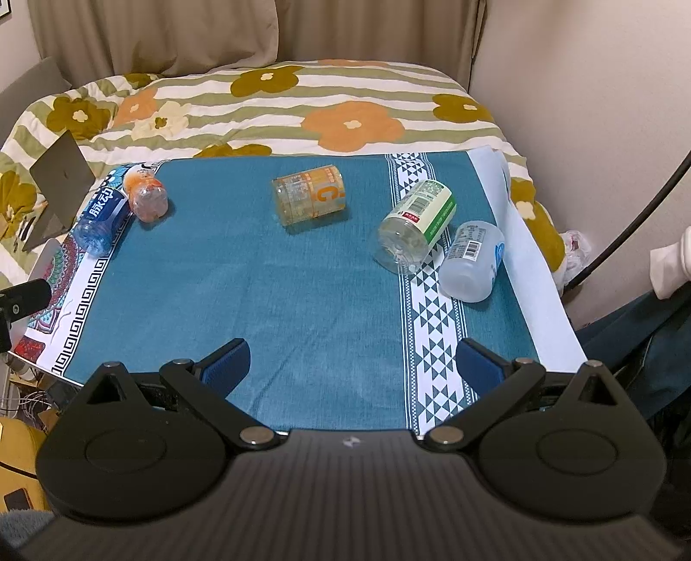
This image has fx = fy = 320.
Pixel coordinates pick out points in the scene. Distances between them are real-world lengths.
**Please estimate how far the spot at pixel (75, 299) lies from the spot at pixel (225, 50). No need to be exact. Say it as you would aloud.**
One hundred thirty-two centimetres.

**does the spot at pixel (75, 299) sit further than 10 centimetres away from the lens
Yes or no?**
Yes.

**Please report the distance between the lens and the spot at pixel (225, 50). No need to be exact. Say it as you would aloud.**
One hundred thirteen centimetres.

